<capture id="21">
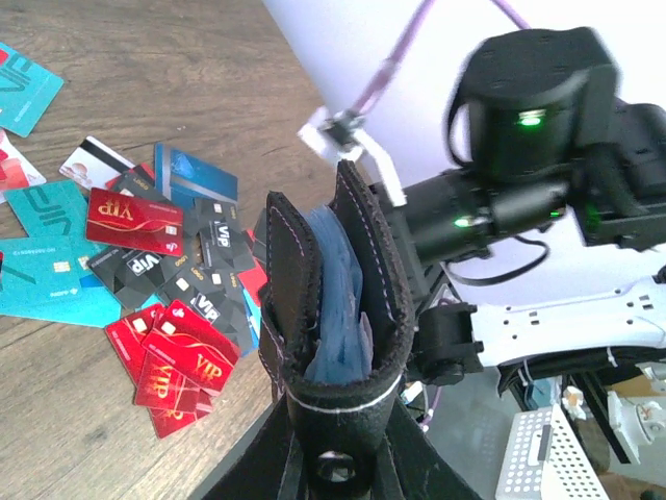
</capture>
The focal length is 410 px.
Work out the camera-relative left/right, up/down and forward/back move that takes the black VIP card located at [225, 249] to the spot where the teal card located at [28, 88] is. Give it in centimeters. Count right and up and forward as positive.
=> -15.4, 14.5, -8.9
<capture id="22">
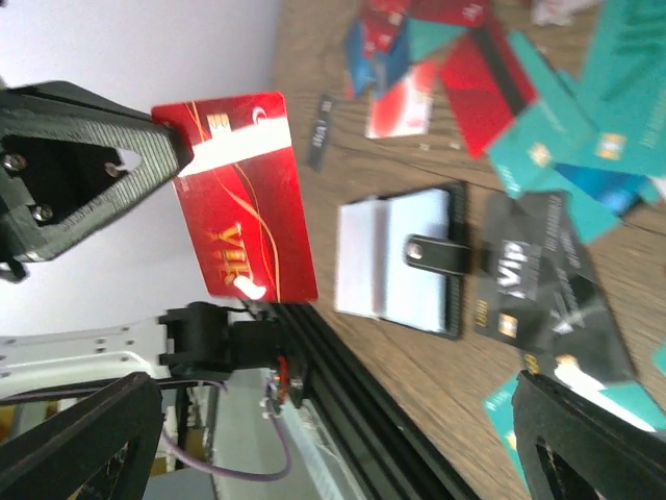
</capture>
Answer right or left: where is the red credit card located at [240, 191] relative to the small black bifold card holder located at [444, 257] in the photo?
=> left
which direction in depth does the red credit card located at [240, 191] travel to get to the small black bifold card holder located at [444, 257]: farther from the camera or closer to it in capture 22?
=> farther
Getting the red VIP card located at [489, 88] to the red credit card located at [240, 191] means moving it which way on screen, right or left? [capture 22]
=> left
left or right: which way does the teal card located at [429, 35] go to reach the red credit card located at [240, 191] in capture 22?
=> left
